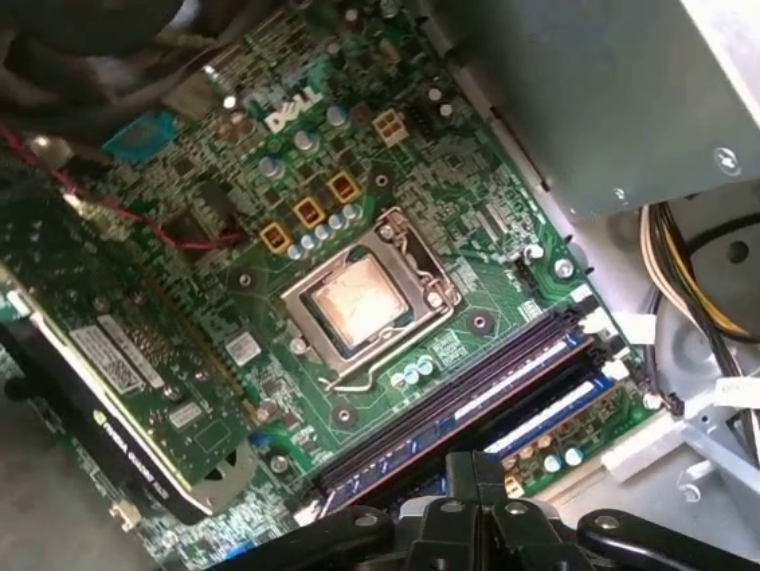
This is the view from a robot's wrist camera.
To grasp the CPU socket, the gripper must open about 67 mm.
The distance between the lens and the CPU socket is 230 mm.
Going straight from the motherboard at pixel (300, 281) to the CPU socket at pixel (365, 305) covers 31 mm.
